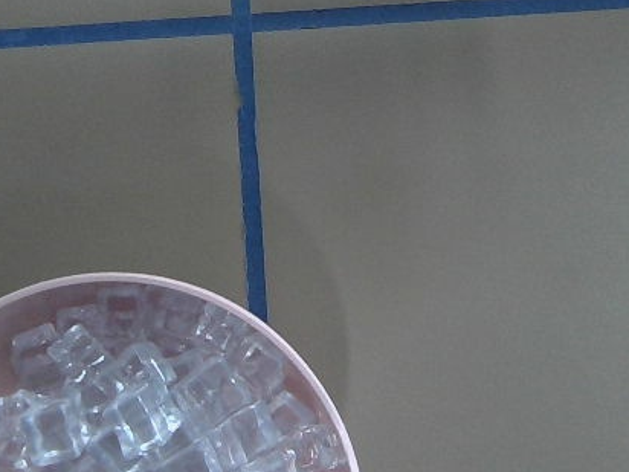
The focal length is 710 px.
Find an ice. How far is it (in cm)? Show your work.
Position in the image: (54, 429)
Opposite edges: (47, 400), (60, 461)
Apparent size = √((60 - 47)² + (461 - 400)²) = 62 px
Physical size ≈ 2.7 cm
Depth = focal length · physical size / apparent size = 710 · 2.7 / 62 = 30.9 cm
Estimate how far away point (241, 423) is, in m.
0.312
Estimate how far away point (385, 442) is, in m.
0.377
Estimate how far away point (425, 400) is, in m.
0.378
